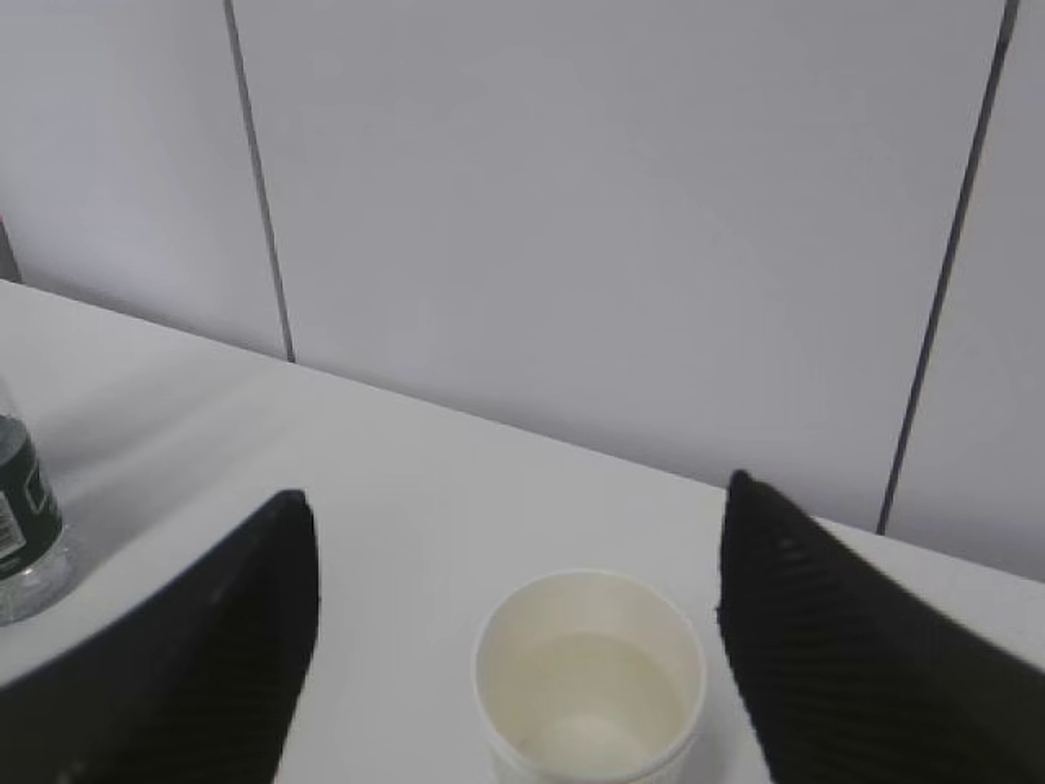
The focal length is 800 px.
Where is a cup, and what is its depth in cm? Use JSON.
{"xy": [590, 662], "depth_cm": 28.7}
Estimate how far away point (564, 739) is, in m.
0.312
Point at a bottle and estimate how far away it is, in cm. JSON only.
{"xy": [35, 551], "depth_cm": 36.9}
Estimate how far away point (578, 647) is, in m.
0.282
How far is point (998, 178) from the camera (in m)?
0.324
